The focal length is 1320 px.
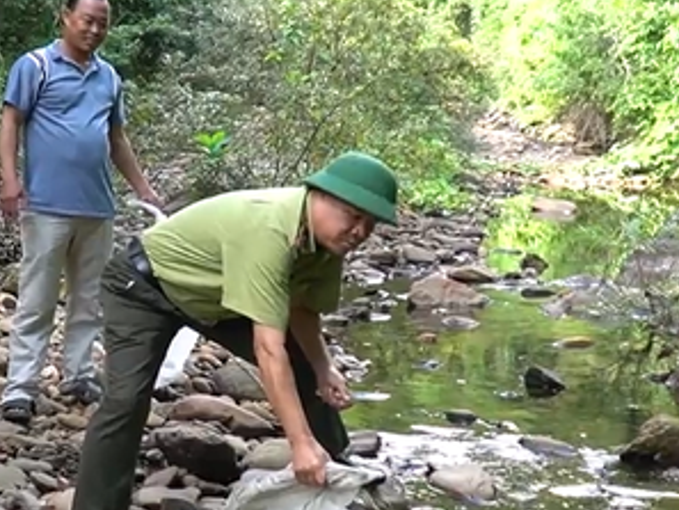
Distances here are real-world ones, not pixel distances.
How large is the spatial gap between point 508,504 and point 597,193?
14.6 meters

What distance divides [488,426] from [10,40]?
30.6 ft

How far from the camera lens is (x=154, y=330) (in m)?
3.73

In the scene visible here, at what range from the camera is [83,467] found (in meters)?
3.68

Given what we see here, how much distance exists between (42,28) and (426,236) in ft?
16.0

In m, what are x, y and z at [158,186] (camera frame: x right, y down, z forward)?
(-1.55, -0.59, 11.31)

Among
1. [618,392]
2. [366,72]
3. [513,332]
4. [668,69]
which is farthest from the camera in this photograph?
[668,69]

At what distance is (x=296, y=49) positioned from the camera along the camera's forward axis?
1396 cm

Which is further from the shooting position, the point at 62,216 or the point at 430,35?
the point at 430,35

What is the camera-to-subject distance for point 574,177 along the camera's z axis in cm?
2193

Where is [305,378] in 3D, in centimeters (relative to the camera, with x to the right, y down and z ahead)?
(-10, 36, 388)

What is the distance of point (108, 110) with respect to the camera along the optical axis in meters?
5.34

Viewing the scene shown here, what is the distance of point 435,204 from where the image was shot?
53.8 ft

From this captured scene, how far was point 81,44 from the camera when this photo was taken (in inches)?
203

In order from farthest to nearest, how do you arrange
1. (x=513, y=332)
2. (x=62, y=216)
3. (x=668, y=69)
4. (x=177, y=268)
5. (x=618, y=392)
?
(x=668, y=69), (x=513, y=332), (x=618, y=392), (x=62, y=216), (x=177, y=268)

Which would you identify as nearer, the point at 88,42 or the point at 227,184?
the point at 88,42

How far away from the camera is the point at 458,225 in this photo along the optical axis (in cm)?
1526

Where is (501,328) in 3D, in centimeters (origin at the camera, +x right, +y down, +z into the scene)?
(119, 54, 977)

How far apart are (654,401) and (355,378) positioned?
1737 mm

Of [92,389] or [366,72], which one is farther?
[366,72]

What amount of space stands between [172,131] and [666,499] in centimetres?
665

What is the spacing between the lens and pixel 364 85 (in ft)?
44.3

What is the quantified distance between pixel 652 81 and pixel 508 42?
305 inches
